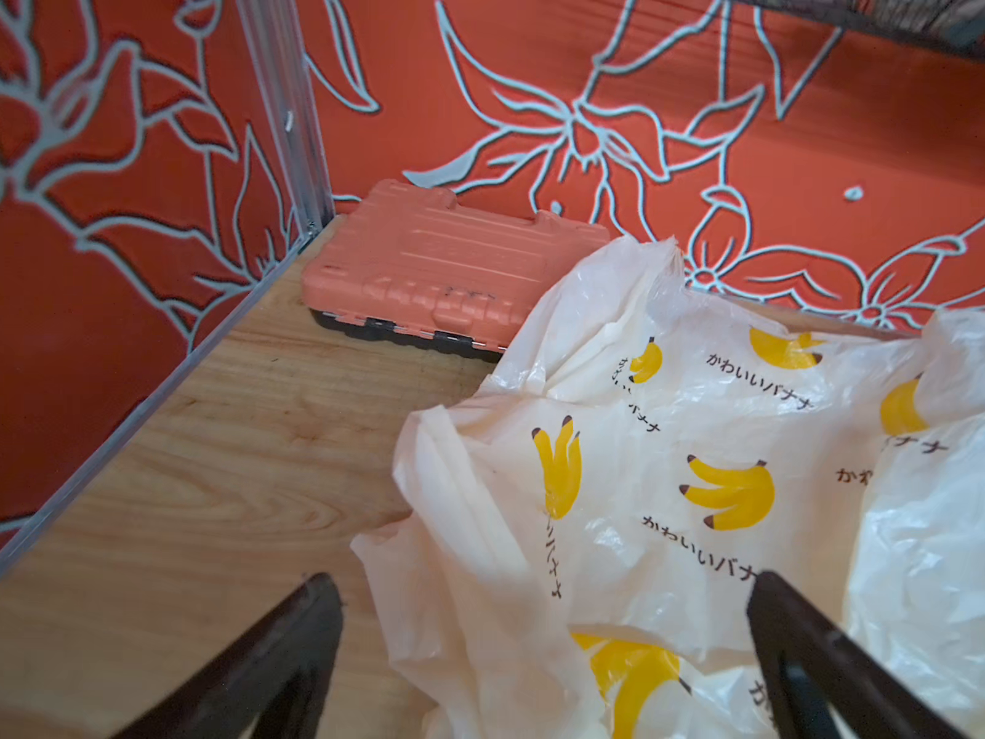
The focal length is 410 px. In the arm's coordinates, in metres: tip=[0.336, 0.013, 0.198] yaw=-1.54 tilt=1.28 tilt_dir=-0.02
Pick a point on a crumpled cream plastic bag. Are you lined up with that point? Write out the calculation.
Crumpled cream plastic bag: pixel (681, 460)
Where the gripper would land if lowered vertically: (483, 722)
Offset right in the picture ~ 0.119 m
Offset up in the picture ~ 0.126 m
Picture right, in the arm's axes = (cos(yaw), sin(yaw)) = (cos(-1.54), sin(-1.54)) = (0.031, -1.000)
Picture up, in the arm's axes = (-sin(yaw), cos(yaw)) = (1.000, 0.031)
Move = offset right * picture right + offset up * picture up = 0.119 * (0.031, -1.000) + 0.126 * (1.000, 0.031) = (0.130, -0.115) m
Goal = tip + move = (0.336, 0.013) + (0.130, -0.115) = (0.466, -0.102) m
Distance to move = sqrt(0.130**2 + (-0.115)**2) = 0.174 m
Lined up (within 0.02 m)? 0.174 >= 0.02, so no
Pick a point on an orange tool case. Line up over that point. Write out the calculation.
Orange tool case: pixel (444, 274)
Where the gripper would land if lowered vertically: (483, 722)
Offset right in the picture ~ -0.067 m
Offset up in the picture ~ 0.272 m
Picture right, in the arm's axes = (cos(yaw), sin(yaw)) = (cos(-1.54), sin(-1.54)) = (0.031, -1.000)
Picture up, in the arm's axes = (-sin(yaw), cos(yaw)) = (1.000, 0.031)
Move = offset right * picture right + offset up * picture up = -0.067 * (0.031, -1.000) + 0.272 * (1.000, 0.031) = (0.270, 0.075) m
Goal = tip + move = (0.336, 0.013) + (0.270, 0.075) = (0.606, 0.088) m
Distance to move = sqrt(0.270**2 + 0.075**2) = 0.280 m
Lined up before moving (within 0.02 m)? 0.280 >= 0.02, so no
